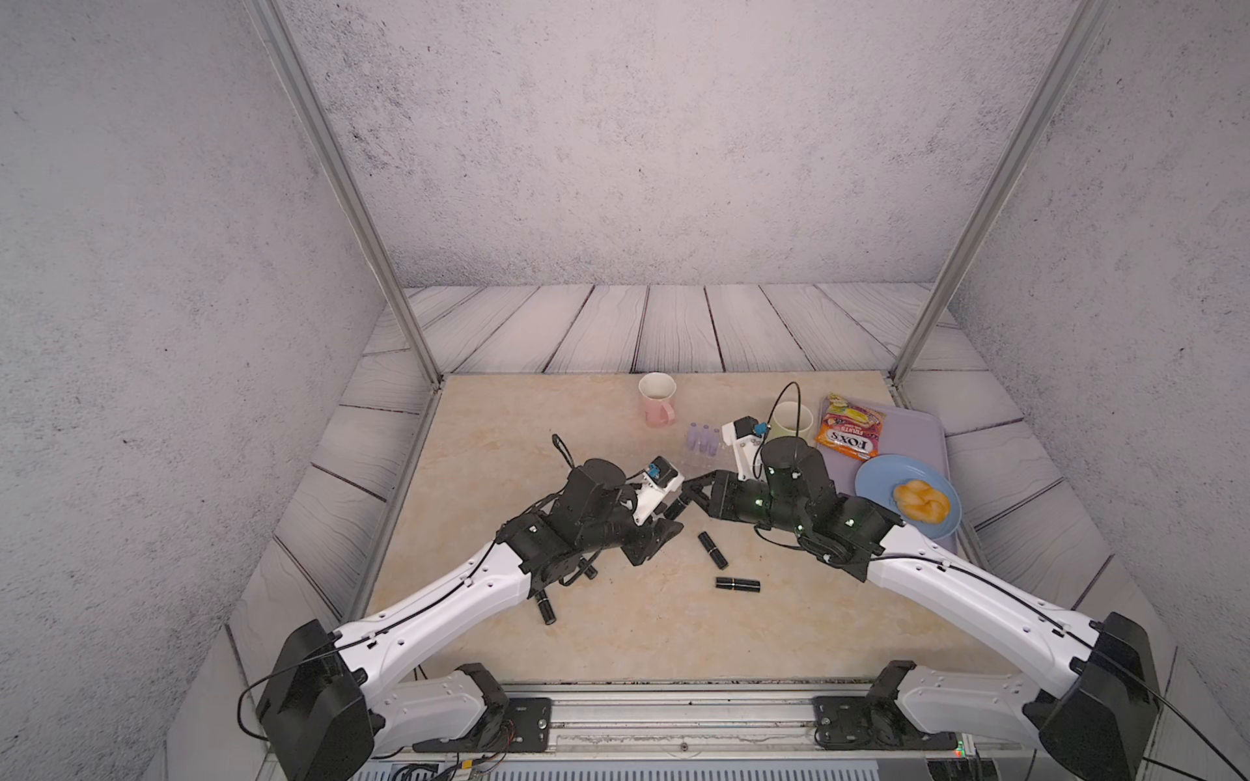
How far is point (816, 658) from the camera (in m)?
0.813
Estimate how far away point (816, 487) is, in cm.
56.5
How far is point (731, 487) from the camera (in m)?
0.657
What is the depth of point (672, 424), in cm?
105.9
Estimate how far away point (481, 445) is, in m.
1.104
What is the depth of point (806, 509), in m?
0.563
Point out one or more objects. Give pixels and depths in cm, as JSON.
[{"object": "pink ceramic mug", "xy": [658, 389], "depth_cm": 108.6}, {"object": "Fox's fruits candy bag", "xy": [848, 429], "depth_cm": 107.9}, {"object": "aluminium base rail", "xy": [741, 722], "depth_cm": 75.8}]
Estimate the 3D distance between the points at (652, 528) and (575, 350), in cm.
66.2
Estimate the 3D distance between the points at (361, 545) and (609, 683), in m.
0.549
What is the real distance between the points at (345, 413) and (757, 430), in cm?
73.1
